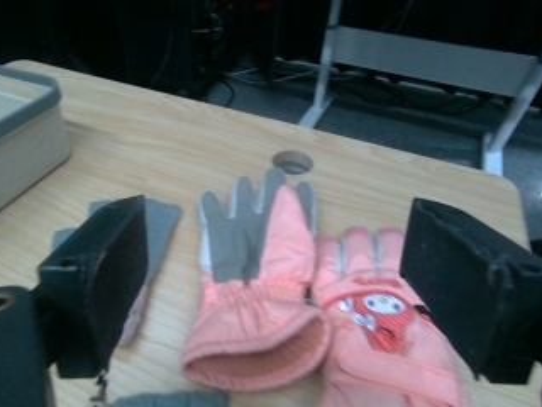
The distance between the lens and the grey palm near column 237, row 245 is 302 mm.
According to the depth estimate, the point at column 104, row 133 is 468 mm from the camera.
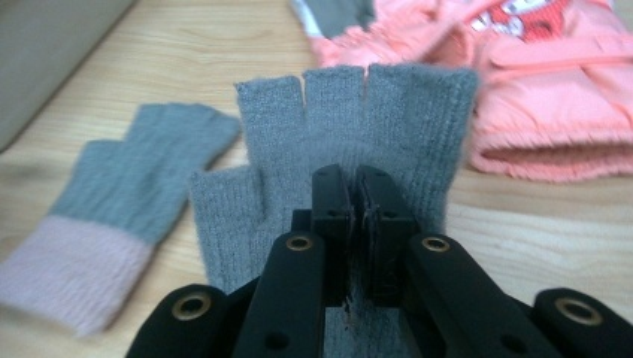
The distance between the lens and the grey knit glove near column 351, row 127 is 107 mm.
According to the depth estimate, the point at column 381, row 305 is 79 mm from the camera.
